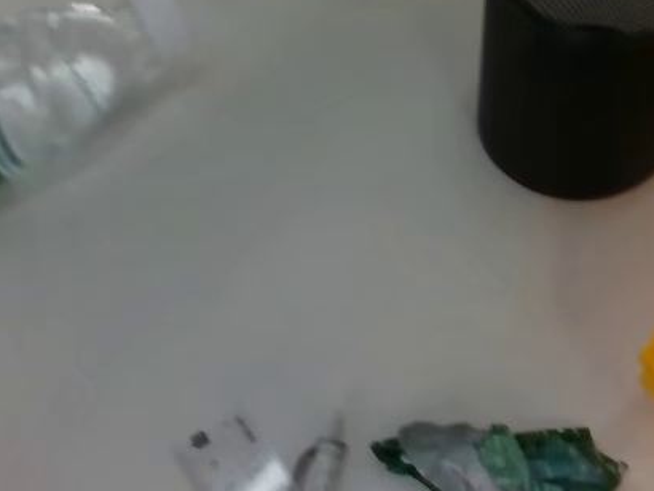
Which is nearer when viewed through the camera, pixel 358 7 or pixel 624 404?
pixel 624 404

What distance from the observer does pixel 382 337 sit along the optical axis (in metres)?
0.364

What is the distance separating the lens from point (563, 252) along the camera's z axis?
1.219ft

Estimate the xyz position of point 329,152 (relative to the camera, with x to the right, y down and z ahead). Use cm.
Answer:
(0.1, -3.9, 40.4)

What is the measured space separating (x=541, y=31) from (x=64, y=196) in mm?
212

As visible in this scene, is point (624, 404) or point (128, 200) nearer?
point (624, 404)

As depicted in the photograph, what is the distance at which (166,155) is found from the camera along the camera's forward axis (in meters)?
0.413

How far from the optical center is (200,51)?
437 mm

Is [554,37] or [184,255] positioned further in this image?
[184,255]

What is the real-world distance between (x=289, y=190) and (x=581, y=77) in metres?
0.131

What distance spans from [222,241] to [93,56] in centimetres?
9.5

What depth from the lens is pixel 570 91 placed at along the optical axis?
1.063 feet

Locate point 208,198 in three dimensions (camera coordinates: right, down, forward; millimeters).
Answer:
(-49, -20, 401)

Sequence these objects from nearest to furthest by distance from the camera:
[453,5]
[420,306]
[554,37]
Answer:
[554,37], [420,306], [453,5]

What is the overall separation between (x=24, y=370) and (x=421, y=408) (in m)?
0.154

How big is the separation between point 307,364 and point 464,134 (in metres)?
0.117

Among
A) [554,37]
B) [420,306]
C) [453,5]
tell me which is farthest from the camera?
[453,5]

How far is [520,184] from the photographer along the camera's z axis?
384 mm

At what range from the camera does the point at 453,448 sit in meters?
0.325

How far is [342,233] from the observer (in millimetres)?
386

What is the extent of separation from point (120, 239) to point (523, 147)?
0.543ft

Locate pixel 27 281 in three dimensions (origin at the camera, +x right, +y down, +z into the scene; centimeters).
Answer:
(-12.2, 1.5, 39.2)

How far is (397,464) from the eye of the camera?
1.094ft
